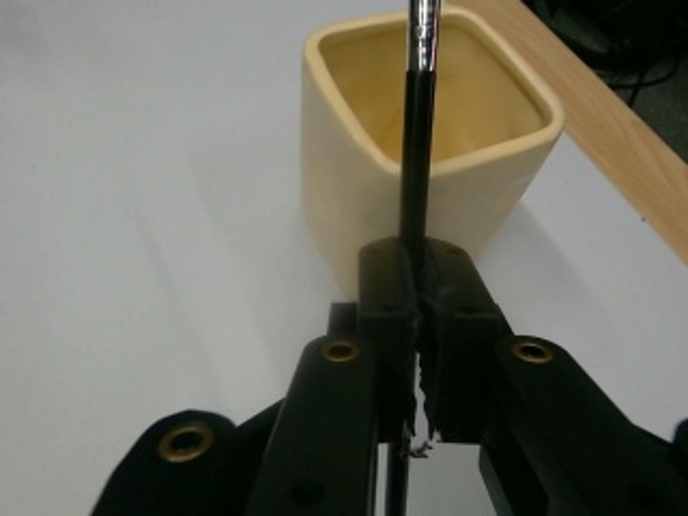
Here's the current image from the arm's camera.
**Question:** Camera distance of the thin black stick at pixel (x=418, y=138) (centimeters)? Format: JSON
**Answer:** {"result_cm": 9}

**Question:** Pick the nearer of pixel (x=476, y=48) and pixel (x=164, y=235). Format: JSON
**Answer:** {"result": "pixel (x=476, y=48)"}

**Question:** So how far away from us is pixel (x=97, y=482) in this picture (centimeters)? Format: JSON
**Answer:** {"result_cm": 20}

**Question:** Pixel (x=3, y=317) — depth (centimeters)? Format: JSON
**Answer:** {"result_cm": 23}

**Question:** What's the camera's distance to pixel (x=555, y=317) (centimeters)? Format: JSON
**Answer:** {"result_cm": 25}

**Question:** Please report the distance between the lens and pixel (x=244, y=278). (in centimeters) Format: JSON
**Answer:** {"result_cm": 25}

